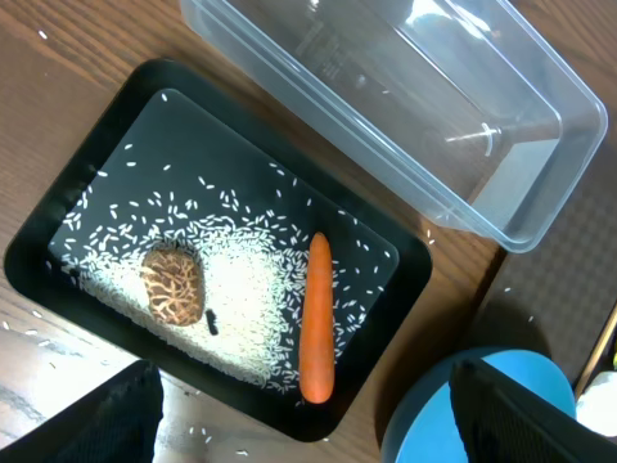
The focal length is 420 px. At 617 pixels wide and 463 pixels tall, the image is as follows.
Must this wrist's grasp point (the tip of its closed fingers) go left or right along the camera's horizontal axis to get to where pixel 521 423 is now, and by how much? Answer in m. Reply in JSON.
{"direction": "right", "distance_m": 0.037}

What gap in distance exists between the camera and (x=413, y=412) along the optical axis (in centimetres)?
32.7

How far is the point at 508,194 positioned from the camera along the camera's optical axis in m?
0.347

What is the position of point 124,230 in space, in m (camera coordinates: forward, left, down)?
(0.315, 0.140, 0.000)

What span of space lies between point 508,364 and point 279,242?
0.226 metres

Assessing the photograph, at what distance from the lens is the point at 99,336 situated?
0.965 feet

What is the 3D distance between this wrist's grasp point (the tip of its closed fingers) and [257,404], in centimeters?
27.5

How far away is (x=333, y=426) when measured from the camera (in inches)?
13.04

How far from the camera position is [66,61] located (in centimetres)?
30.0

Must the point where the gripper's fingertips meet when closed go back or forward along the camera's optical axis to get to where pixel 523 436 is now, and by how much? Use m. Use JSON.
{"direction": "back", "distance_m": 0.027}

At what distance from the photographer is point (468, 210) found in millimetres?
284

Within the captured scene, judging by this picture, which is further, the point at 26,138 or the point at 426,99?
the point at 426,99

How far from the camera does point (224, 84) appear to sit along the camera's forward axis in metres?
0.329

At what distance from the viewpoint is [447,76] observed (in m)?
0.374

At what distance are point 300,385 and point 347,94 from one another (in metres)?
0.252

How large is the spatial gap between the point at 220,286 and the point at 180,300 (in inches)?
1.50

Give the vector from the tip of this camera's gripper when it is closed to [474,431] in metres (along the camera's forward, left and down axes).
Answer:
(-0.007, -0.036, 0.009)

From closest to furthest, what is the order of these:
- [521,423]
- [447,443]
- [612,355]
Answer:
[521,423] < [447,443] < [612,355]

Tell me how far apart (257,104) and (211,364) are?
0.213 meters

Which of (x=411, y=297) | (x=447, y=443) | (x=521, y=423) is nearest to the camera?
(x=521, y=423)

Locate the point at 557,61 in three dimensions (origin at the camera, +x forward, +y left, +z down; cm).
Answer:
(29.3, -17.6, -12.0)

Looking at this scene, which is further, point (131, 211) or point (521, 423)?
point (131, 211)

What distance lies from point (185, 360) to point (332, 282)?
0.443 ft

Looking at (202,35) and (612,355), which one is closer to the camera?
(202,35)

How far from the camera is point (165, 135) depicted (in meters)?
0.318

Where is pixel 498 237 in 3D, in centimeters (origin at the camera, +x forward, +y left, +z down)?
(29.2, -13.2, 0.4)

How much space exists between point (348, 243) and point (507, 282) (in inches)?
6.65
